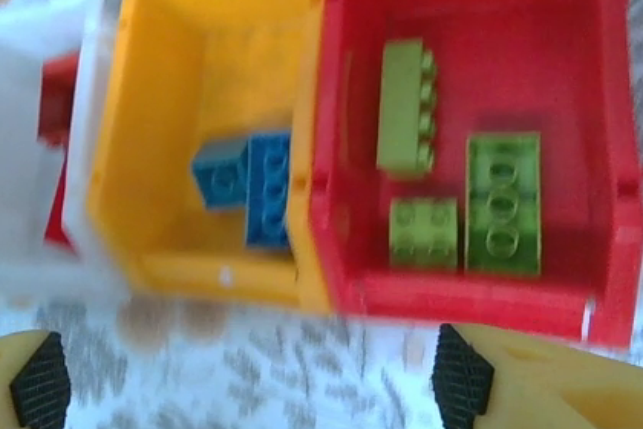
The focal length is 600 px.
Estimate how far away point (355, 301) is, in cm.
27.1
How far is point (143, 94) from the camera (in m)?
0.336
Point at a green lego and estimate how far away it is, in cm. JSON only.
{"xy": [407, 127], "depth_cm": 28.9}
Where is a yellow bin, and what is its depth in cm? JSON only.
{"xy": [216, 46], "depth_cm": 39.1}
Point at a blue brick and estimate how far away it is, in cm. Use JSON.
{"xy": [267, 146], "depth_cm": 33.4}
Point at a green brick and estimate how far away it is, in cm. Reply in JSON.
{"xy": [502, 241], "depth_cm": 26.9}
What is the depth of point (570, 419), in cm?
6.2
